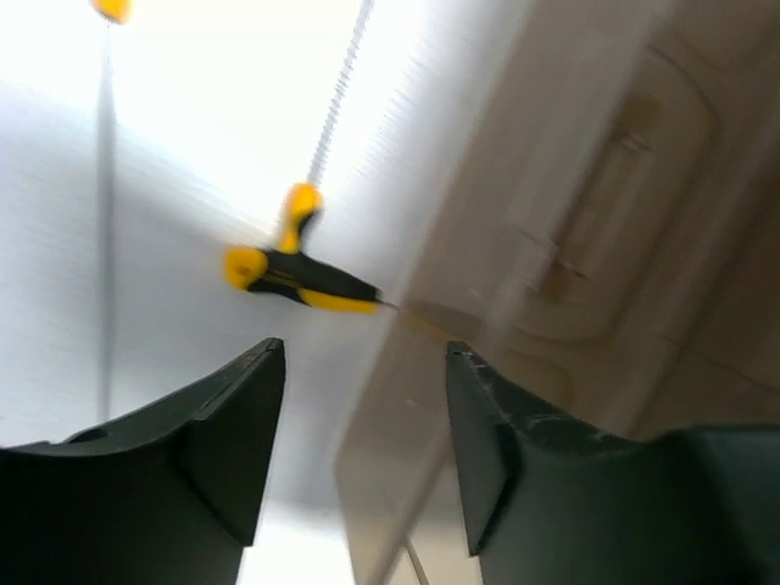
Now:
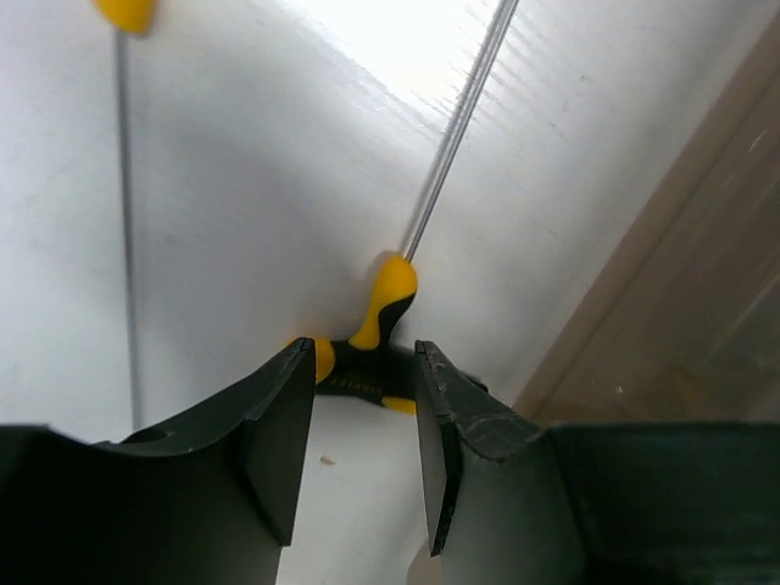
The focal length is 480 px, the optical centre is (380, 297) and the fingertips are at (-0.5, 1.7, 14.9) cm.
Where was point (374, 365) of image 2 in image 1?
[294, 265]
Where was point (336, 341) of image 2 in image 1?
[265, 250]
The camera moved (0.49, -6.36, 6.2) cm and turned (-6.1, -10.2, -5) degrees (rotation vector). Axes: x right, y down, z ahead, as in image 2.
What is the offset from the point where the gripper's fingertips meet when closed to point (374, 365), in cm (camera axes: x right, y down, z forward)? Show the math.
In image 1: (294, 265)
Lens distortion: small
Corrected for the turn = (294, 265) rotated by (6.1, 10.2, 5) degrees = (385, 210)
Parallax in y = 210 - 365 = -155 px
Pixels from centre = 210 - 297 = -87 px
Depth = (focal length · move down - pixels from centre · move ahead) / parallax = (480 · (-6.36) - (-87) · 6.2) / (-155) = (-3052.8 - (-539.4)) / (-155) = -2513.4 / (-155) = 16.2 cm
Right of the camera = (x - centre x) · depth / focal length = (374 - 380) · 16.2 / 480 = -0.2 cm
Down from the camera = (y - centre y) · depth / focal length = (365 - 297) · 16.2 / 480 = 2.3 cm
From the fingertips = (right, down, depth) - fingertips = (-0.2, 2.3, 16.2) - (-0.5, 1.7, 14.9) = (0.3, 0.6, 1.3) cm
If I closed now, would that point be between the fingertips? maybe
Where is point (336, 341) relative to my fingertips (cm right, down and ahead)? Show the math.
In image 1: (265, 250)
Lens distortion: small
Corrected for the turn = (265, 250) rotated by (6.1, 10.2, 5) degrees = (358, 193)
Parallax in y = 193 - 341 = -148 px
Pixels from centre = 193 - 297 = -104 px
Depth = (focal length · move down - pixels from centre · move ahead) / parallax = (480 · (-6.36) - (-104) · 6.2) / (-148) = (-3052.8 - (-644.8)) / (-148) = -2408 / (-148) = 16.3 cm
Right of the camera = (x - centre x) · depth / focal length = (336 - 380) · 16.3 / 480 = -1.5 cm
Down from the camera = (y - centre y) · depth / focal length = (341 - 297) · 16.3 / 480 = 1.5 cm
From the fingertips = (right, down, depth) - fingertips = (-1.5, 1.5, 16.3) - (-0.5, 1.7, 14.9) = (-1.0, -0.2, 1.4) cm
If I closed now, would that point be between the fingertips? maybe
